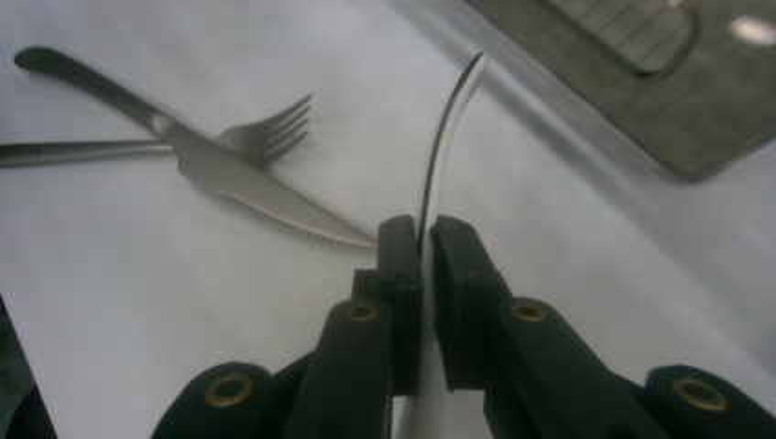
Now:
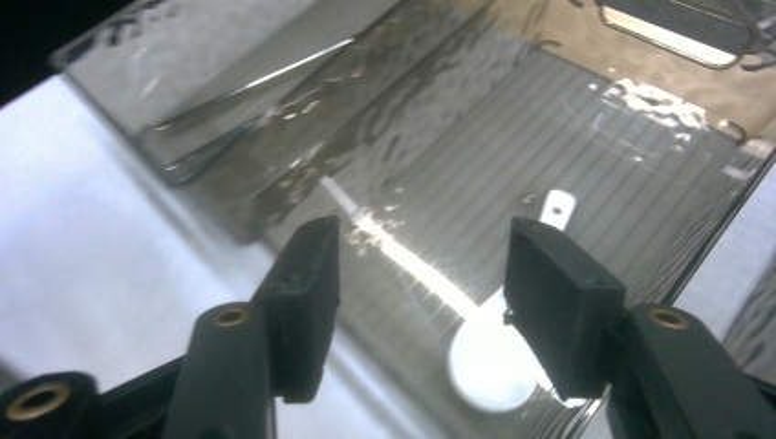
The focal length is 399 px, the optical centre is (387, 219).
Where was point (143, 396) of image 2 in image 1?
on the gripper
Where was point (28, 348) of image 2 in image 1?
[114, 54]
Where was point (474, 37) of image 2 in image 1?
out of view
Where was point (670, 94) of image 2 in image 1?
out of view
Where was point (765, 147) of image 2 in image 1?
out of view
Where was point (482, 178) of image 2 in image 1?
out of view
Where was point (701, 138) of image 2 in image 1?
out of view
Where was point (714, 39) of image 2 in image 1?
out of view
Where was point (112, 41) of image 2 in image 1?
out of view
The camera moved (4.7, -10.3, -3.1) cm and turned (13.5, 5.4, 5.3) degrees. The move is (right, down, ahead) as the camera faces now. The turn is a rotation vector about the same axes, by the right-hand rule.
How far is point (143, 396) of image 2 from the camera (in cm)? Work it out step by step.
In image 1: it moves with the camera, so can't triangulate
Estimated depth ≈ 6.1 cm
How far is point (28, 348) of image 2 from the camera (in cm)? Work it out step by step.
In image 1: (114, 54)
Lens distortion: small
Without the rotation = (114, 54) rotated by (-13.5, -5.4, -5.3) degrees = (64, 175)
Parallax in y = 175 - 348 = -173 px
Pixels from centre = 175 - 219 = -44 px
Depth = (focal length * move down - pixels from centre * move ahead) / parallax = (399 * (-10.3) - (-44) * (-3.1)) / (-173) = (-4109.7 - 136.4) / (-173) = -4246.1 / (-173) = 24.5 cm
